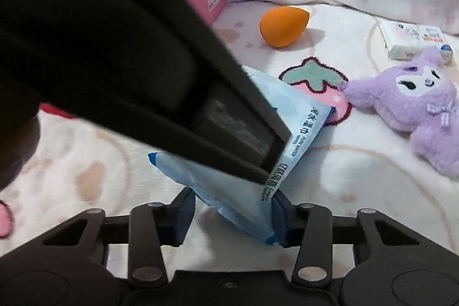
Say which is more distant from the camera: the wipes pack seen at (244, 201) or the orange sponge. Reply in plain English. Measured from the camera, the farther of the wipes pack seen at (244, 201) and the orange sponge is the orange sponge.
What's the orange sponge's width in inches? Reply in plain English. Side to side, the width of the orange sponge is about 1.7in.
